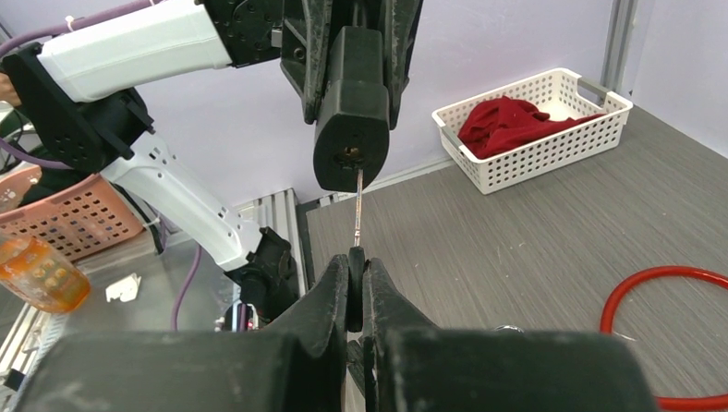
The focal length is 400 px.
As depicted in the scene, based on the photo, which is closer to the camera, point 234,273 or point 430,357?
point 430,357

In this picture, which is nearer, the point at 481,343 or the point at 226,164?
the point at 481,343

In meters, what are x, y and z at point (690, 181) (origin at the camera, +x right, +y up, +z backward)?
(0.519, 0.039, -0.631)

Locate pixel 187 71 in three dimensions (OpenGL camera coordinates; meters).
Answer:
(-0.153, 0.116, -0.347)

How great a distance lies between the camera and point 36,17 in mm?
594

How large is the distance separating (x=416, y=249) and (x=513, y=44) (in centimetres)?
45.3

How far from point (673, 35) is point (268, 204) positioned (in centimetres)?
81.8

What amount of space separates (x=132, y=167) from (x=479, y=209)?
0.529 m

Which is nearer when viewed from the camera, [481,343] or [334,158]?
[481,343]

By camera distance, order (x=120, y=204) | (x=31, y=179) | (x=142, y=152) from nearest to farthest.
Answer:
(x=142, y=152) → (x=120, y=204) → (x=31, y=179)

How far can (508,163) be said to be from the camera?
683mm

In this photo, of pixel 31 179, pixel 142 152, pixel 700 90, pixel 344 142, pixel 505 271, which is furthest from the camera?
pixel 31 179

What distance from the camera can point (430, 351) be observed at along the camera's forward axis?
3.3 centimetres

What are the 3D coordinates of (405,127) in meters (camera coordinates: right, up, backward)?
(0.087, 0.165, -0.852)

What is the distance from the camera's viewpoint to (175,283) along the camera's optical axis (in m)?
0.747

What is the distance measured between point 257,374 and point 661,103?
95.8cm

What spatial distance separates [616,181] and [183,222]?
2.207 ft

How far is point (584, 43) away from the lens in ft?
2.664

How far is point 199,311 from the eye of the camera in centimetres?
68.2

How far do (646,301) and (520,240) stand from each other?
182 millimetres

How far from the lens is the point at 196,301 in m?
0.701

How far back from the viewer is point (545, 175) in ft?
2.372

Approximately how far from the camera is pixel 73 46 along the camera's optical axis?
34.3cm
